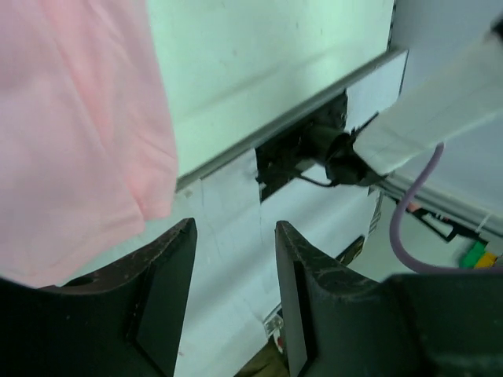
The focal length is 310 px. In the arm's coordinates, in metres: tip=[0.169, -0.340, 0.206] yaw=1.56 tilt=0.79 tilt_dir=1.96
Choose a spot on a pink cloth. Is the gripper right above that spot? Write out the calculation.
Pink cloth: at (88, 156)
Where the gripper would land: (90, 119)
Error right in the picture ≈ -0.011 m
Error up in the picture ≈ -0.033 m
Picture right, in the arm's axes = (cos(yaw), sin(yaw)) = (cos(1.56), sin(1.56)) = (0.011, 1.000)
Picture up, in the arm's axes = (-sin(yaw), cos(yaw)) = (-1.000, 0.011)
Move = error right × picture right + error up × picture up = -0.011 × (0.011, 1.000) + (-0.033) × (-1.000, 0.011) = (0.033, -0.011) m
New position = tip + move = (0.169, -0.340) + (0.033, -0.011) = (0.202, -0.351) m
Length of the move = √(0.033² + (-0.011)²) = 0.035 m
Lined up (within 0.02 m)? 0.035 ≥ 0.02, so no
